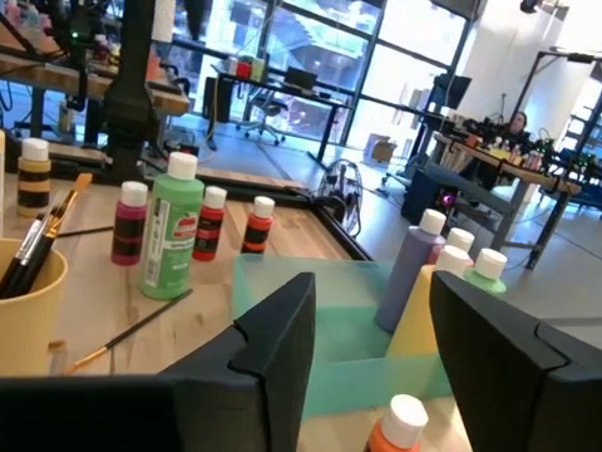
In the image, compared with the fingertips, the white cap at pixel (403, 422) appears lower.
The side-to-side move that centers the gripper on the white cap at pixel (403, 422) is 2.7 centimetres to the right.
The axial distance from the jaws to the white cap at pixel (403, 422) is 10.2 centimetres.
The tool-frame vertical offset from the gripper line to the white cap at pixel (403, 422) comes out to 15.5 centimetres down.
